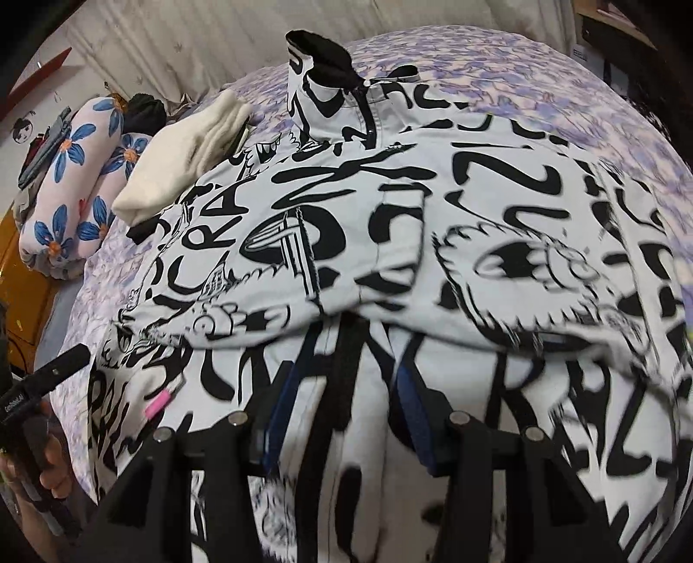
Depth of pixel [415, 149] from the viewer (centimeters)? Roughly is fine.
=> 25
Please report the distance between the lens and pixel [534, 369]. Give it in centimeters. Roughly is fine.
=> 12
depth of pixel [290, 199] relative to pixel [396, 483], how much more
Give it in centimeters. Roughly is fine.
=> 13
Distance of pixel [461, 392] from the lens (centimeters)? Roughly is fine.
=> 13
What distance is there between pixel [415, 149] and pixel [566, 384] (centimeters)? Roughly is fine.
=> 26
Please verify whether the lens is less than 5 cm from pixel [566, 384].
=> Nope.
